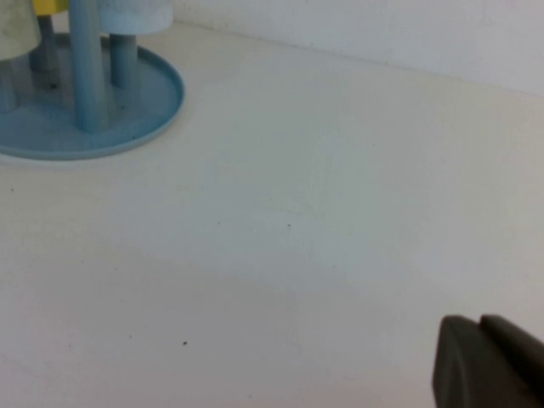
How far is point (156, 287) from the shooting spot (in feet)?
0.961

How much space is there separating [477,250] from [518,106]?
0.845 ft

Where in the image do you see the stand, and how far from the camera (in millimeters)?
(136,118), 416 millimeters

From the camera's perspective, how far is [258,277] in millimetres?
310

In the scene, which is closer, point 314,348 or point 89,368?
point 89,368

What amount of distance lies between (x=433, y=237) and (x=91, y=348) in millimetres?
236

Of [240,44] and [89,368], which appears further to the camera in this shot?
[240,44]

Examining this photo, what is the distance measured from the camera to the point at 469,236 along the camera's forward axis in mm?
368

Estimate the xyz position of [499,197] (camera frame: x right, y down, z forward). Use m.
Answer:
(0.185, -0.016, 0.410)

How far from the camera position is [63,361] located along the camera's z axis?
25.1 cm

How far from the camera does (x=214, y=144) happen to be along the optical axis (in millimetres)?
409

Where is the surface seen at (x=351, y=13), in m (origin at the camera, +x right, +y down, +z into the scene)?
(0.089, -0.216, 0.542)

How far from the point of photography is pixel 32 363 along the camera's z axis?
0.248m

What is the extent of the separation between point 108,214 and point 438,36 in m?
0.404

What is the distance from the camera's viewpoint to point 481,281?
0.335 metres

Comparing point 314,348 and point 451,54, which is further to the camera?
point 451,54

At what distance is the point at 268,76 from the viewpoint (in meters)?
0.511

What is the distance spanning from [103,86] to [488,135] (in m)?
0.346
